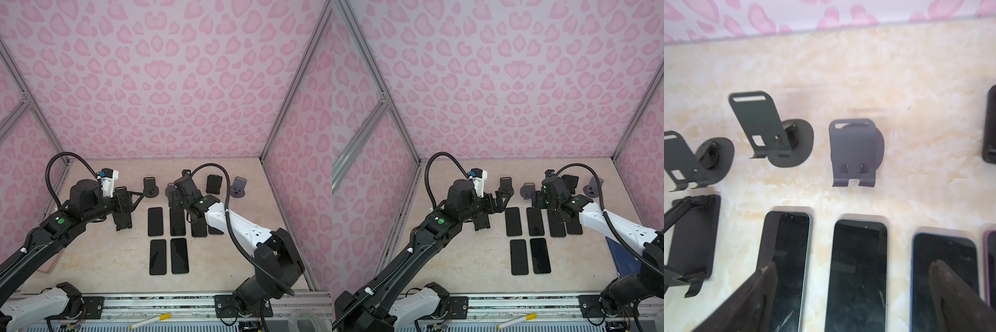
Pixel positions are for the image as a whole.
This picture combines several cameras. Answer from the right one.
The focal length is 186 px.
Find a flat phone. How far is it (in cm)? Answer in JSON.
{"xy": [857, 273], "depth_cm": 23.0}
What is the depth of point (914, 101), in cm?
29.6
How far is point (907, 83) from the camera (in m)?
0.309
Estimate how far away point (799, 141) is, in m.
0.307
